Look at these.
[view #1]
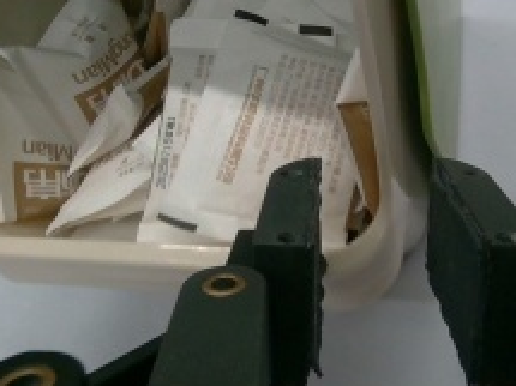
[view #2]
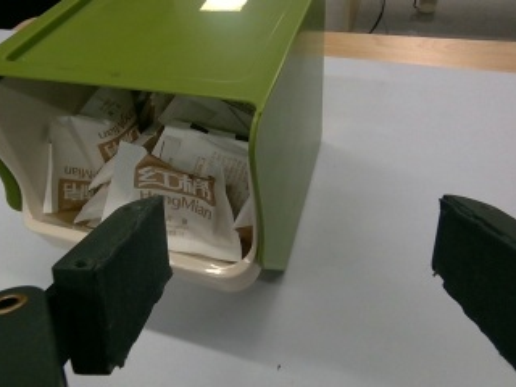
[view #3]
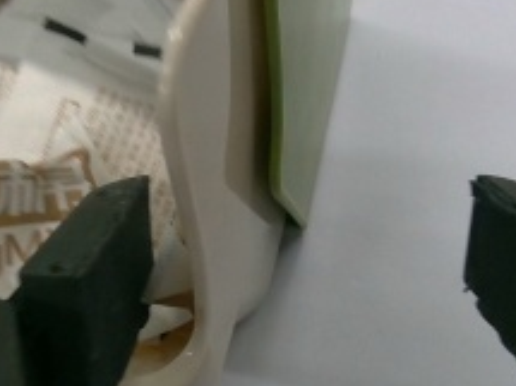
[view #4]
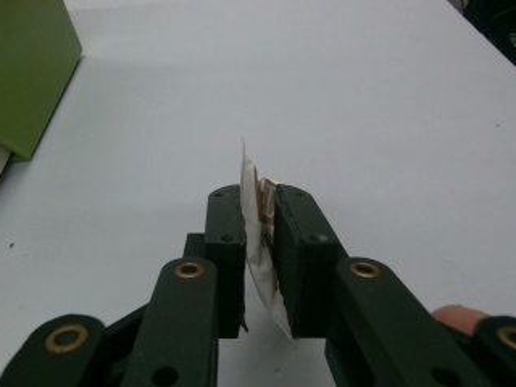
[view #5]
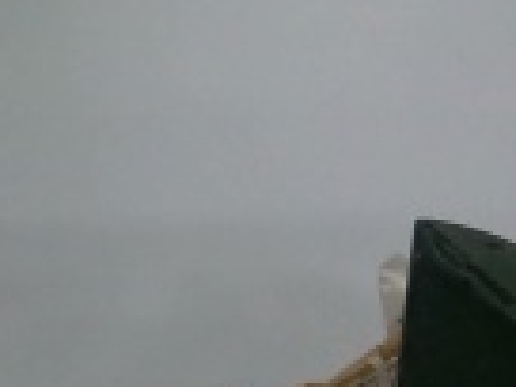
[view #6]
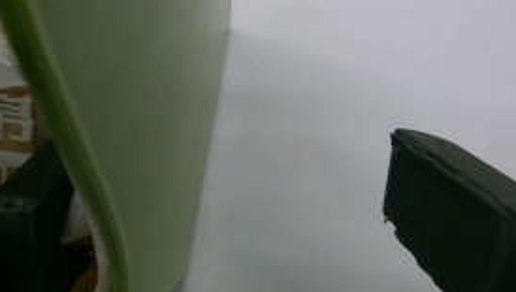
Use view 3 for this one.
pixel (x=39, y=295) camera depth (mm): 67
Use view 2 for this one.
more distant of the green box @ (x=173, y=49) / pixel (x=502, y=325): green box @ (x=173, y=49)
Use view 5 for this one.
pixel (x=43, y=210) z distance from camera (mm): 174
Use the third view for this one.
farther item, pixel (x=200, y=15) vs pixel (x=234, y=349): pixel (x=234, y=349)
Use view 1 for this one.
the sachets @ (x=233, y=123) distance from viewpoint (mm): 147
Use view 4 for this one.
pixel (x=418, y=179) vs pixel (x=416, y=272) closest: pixel (x=416, y=272)
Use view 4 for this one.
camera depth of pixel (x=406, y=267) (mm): 143
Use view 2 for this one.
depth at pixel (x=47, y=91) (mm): 192
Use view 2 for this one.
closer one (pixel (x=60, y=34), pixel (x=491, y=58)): pixel (x=60, y=34)
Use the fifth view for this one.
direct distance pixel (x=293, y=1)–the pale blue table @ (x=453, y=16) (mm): 39
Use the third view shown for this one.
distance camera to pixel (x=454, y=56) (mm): 219
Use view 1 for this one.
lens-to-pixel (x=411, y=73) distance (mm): 101
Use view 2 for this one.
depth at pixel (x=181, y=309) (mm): 213
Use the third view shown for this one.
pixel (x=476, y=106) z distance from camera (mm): 202
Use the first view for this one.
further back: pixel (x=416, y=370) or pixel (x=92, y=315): pixel (x=92, y=315)
